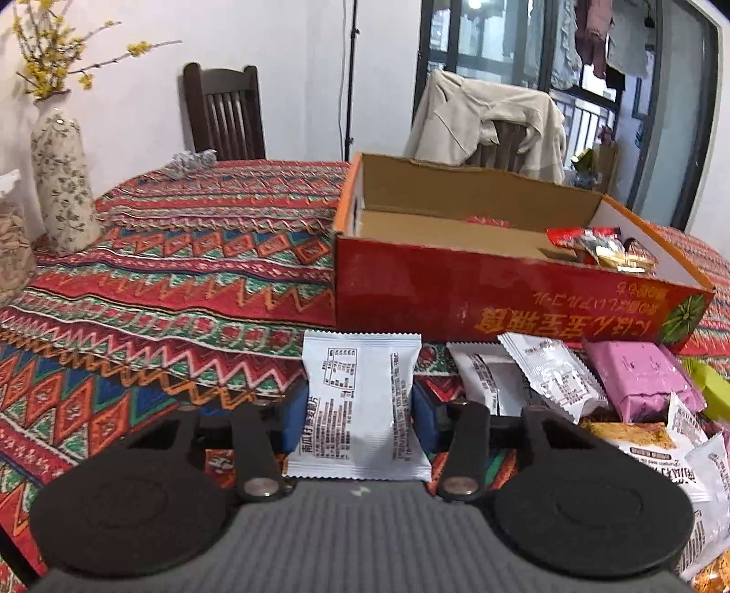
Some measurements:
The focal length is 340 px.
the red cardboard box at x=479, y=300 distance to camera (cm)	19
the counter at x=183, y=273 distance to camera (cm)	27
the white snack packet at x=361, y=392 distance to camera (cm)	15
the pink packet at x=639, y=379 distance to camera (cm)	16
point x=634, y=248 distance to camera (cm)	29
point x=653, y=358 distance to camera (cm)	18
